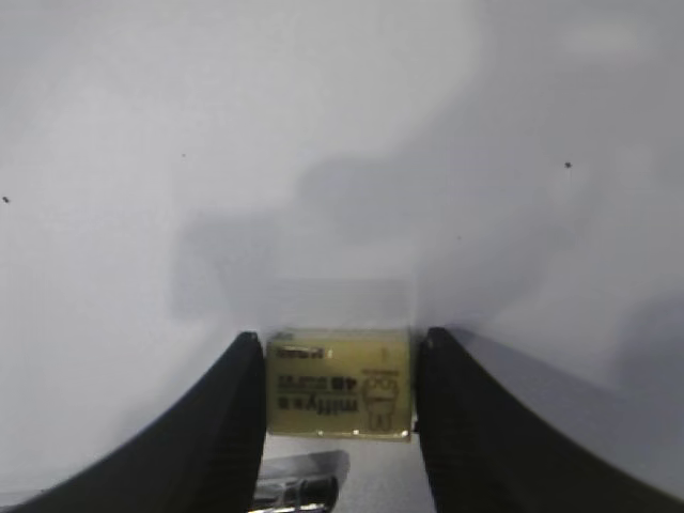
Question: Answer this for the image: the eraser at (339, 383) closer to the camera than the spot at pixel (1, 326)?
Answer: yes

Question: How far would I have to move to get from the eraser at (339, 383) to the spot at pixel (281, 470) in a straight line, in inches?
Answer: 1.3 inches

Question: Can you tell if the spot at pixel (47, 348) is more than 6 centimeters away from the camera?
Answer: yes

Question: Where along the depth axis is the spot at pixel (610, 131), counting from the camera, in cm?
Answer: 11.3 centimeters

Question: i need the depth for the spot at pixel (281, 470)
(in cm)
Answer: 12.8 centimeters

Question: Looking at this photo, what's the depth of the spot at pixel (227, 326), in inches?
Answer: 5.1 inches

